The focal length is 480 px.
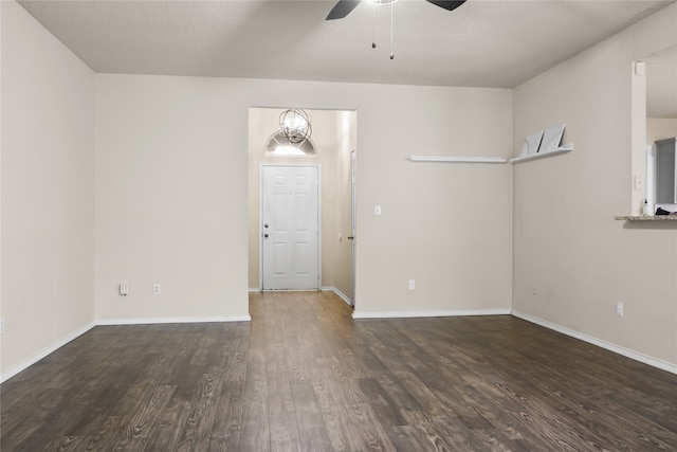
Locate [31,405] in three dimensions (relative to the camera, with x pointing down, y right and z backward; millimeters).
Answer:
(1061, -1813, -2814)

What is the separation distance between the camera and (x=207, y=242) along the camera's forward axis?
17.6ft

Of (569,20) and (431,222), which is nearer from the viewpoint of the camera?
(569,20)

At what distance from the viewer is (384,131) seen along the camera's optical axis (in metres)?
5.68

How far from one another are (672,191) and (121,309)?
687cm

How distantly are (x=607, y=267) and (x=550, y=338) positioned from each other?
87 centimetres

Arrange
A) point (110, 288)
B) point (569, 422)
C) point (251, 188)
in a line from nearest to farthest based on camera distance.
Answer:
point (569, 422), point (110, 288), point (251, 188)

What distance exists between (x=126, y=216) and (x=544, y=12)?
4.50m

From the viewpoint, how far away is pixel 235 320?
17.7 feet

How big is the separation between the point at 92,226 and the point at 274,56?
265 centimetres

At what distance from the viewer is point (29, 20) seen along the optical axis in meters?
3.70

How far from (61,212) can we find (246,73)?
2344mm

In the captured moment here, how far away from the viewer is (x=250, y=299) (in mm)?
7043

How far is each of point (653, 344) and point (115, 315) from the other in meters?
5.11

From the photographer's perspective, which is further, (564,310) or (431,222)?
(431,222)

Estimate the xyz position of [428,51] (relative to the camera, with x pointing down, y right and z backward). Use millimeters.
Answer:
(-1670, 865, -4562)

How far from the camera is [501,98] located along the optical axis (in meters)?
5.88

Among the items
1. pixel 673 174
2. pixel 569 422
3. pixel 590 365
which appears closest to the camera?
pixel 569 422

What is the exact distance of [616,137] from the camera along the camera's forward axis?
413 cm

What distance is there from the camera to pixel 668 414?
270 cm

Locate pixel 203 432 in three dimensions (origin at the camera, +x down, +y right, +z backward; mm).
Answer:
(1066, -697, -2465)

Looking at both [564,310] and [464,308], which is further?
[464,308]

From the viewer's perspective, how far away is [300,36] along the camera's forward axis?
13.7ft
